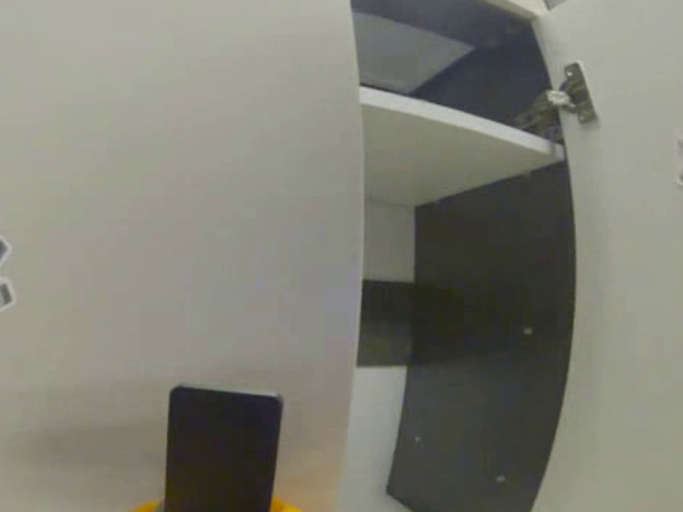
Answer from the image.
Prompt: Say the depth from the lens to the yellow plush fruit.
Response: Can't see any yellow plush fruit.

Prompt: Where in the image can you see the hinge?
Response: column 566, row 100

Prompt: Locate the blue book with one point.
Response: Blue book not found.

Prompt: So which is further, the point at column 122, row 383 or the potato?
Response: Potato not found.

